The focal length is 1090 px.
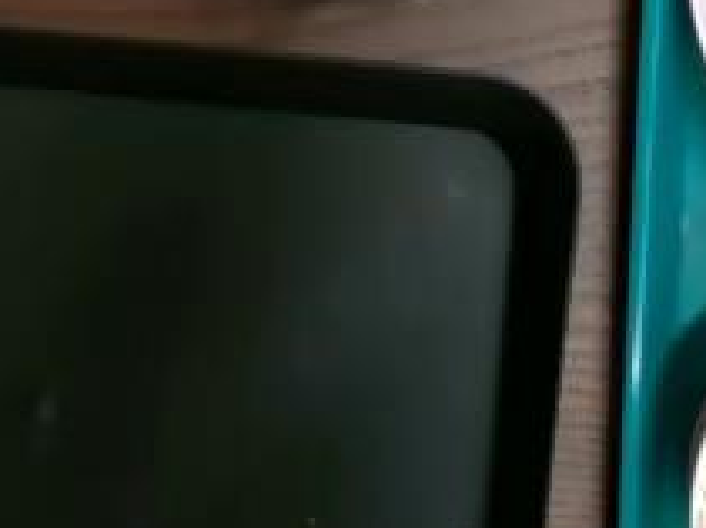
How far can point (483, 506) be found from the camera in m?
0.301

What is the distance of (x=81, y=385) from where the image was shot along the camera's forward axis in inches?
11.92

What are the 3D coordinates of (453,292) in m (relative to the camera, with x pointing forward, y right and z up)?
(0.299, 0.028, -0.008)

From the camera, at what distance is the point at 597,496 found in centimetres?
30.4

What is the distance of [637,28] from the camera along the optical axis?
0.298 m

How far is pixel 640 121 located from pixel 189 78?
11.7 centimetres

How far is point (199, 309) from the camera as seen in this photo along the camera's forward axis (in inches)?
11.85

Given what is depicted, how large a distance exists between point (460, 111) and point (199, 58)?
0.067 m

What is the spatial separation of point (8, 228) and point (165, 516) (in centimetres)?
8.7

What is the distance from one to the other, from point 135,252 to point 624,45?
0.143 meters

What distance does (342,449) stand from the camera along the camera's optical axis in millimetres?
302

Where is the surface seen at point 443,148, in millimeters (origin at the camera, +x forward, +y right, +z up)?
(298, 25, 31)

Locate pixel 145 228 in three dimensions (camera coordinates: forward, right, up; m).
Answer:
(0.301, -0.054, 0.008)

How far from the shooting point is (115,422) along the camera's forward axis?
0.995 ft

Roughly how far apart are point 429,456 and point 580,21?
12.6 cm

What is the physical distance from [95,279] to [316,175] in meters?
0.065

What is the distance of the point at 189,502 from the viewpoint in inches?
11.95

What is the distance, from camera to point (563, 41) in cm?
29.8
